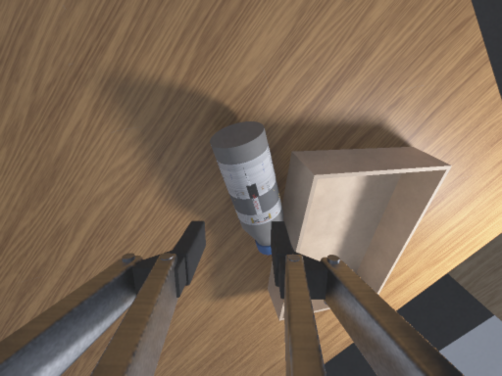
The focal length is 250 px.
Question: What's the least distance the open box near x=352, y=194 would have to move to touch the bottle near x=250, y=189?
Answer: 0.005 metres.

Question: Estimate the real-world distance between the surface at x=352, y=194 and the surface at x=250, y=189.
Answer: 0.159 metres.

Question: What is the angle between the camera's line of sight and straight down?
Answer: 36°.

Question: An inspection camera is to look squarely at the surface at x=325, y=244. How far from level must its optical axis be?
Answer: 90°.

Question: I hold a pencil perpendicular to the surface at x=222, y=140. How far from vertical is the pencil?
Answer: 90°.

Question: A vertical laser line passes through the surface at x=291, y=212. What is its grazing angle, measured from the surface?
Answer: 0°.

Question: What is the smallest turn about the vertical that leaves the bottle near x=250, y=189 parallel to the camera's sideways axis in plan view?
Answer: 76°.

